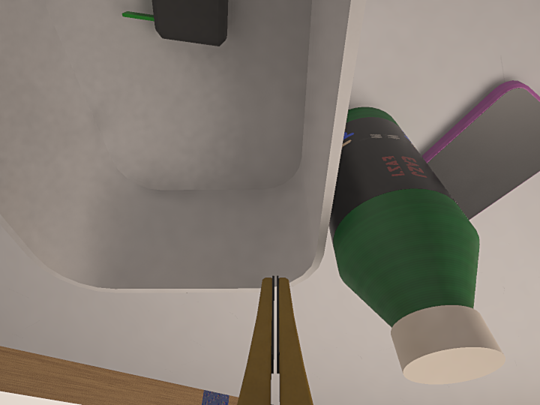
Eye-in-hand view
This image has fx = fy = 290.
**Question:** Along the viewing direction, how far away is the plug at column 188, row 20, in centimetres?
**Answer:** 13.3

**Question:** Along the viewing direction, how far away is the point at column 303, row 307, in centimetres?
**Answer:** 33.2

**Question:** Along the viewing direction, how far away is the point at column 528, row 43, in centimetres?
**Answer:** 15.5

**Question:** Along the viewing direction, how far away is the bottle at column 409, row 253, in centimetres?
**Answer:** 10.2

